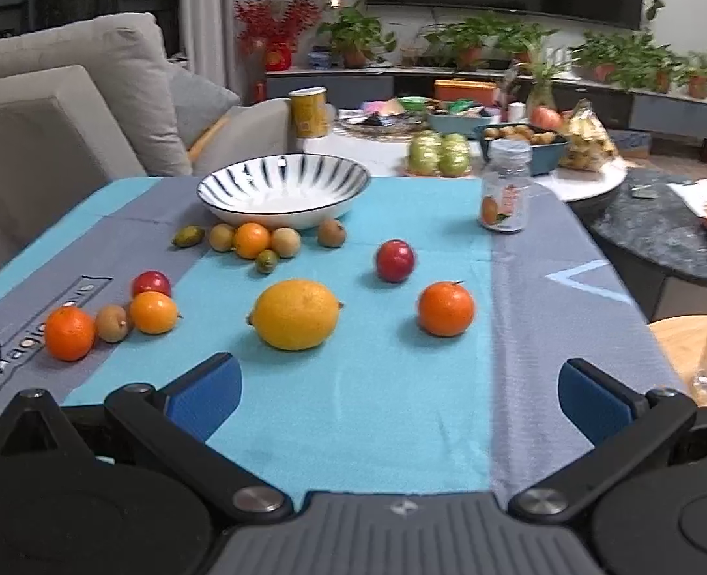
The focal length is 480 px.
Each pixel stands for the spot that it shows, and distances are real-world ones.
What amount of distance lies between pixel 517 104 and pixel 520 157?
99.3 cm

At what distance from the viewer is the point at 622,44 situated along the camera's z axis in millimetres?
2251

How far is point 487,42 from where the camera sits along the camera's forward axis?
2.328 meters

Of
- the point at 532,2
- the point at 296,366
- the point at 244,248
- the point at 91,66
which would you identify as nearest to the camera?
the point at 296,366

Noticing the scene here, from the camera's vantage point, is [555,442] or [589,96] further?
[589,96]

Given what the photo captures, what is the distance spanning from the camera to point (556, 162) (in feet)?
3.029

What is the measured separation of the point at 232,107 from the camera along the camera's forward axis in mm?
1023

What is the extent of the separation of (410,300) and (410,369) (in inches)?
3.04

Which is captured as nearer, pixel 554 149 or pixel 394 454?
pixel 394 454

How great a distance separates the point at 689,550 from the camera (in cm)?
4.0

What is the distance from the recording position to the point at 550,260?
1.361 ft

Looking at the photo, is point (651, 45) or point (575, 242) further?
point (651, 45)

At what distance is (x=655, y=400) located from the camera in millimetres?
80

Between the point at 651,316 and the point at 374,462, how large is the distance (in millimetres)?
834

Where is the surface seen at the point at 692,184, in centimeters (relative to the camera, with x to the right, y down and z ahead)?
(85.0, -24.3, 98.0)

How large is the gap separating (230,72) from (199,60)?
9.30 inches

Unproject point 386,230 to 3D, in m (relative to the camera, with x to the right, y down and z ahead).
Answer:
(0.032, -0.056, 0.471)

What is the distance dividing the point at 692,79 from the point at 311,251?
118.09 inches

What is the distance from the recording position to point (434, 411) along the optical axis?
10.64 inches

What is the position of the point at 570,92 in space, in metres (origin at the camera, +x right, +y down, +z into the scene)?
(1.192, -1.070, 2.330)

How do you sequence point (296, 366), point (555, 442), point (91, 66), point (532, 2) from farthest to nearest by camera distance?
point (532, 2)
point (91, 66)
point (296, 366)
point (555, 442)

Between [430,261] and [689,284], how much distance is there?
67.0 centimetres

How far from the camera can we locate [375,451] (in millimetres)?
247
